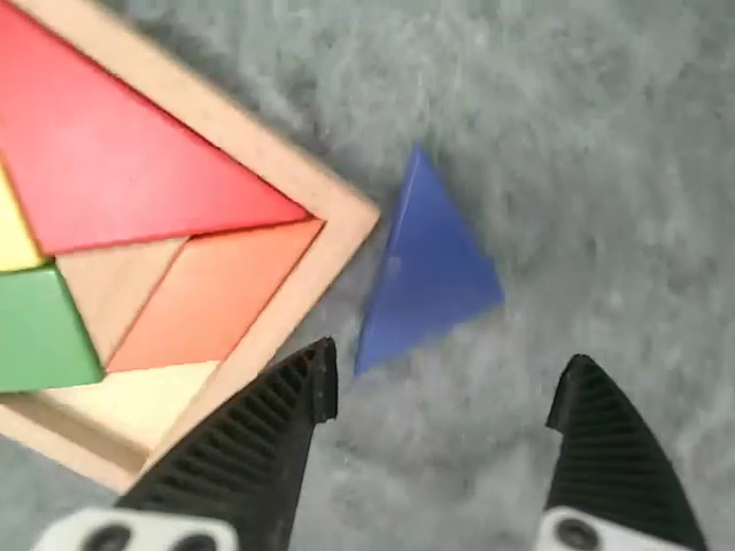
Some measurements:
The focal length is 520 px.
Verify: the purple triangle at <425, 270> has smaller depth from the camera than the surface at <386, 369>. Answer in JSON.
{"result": true}
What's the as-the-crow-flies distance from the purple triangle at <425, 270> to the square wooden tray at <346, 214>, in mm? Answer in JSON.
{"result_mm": 26}
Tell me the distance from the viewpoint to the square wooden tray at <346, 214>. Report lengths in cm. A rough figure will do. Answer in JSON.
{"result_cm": 13}
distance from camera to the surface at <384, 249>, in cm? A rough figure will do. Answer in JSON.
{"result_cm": 14}
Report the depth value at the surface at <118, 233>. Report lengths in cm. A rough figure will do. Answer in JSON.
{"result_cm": 13}
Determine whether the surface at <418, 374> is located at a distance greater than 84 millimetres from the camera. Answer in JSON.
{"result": true}
